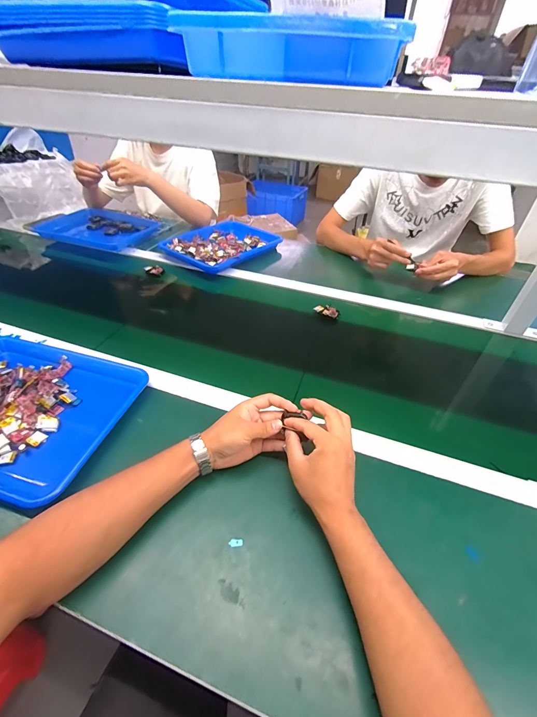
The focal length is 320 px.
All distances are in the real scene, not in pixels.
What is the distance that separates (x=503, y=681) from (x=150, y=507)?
39.2 centimetres

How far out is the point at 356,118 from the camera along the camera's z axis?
27.6cm

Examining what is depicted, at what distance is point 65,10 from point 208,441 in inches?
19.27

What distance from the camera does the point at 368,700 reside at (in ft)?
0.950

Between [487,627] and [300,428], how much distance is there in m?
0.277

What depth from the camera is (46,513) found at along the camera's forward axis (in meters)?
0.335

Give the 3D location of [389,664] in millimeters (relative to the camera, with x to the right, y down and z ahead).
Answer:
(102, 258, 271)

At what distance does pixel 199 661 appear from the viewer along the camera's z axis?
310 millimetres

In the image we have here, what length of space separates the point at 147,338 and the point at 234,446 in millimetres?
392

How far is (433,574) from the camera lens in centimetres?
36.6

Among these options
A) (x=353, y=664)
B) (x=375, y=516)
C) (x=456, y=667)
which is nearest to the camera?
(x=456, y=667)

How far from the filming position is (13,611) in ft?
0.942

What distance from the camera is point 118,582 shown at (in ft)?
1.137

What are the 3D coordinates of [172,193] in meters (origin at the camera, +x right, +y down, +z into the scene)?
(-0.294, -0.503, 0.979)

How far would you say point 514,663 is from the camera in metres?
0.313

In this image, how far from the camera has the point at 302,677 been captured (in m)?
0.302

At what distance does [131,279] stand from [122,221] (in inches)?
8.12

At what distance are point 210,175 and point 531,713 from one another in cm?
130.4

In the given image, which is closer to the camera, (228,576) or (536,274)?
(228,576)

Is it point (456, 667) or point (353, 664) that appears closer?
point (456, 667)

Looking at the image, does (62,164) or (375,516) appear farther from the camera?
(62,164)

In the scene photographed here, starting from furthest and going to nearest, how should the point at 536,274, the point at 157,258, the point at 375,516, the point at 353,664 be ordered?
the point at 157,258 → the point at 536,274 → the point at 375,516 → the point at 353,664

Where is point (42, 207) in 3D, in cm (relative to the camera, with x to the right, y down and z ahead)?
(-77.9, -51.8, 110.3)
